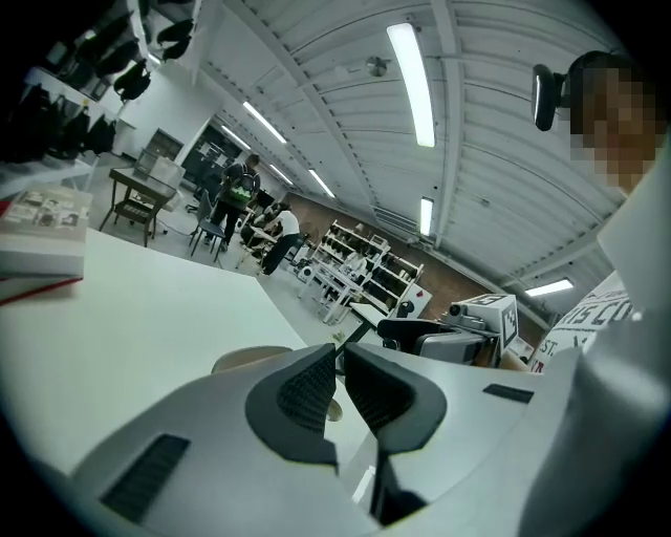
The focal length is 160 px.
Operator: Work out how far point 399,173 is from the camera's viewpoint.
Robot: 253 cm.
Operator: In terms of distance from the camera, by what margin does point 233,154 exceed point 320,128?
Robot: 158 cm.
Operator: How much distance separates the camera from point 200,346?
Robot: 21 cm.
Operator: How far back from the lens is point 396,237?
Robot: 428 cm.
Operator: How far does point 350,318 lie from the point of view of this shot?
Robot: 342 cm.
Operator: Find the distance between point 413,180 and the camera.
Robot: 248 cm.
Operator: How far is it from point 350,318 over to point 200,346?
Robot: 341 cm.
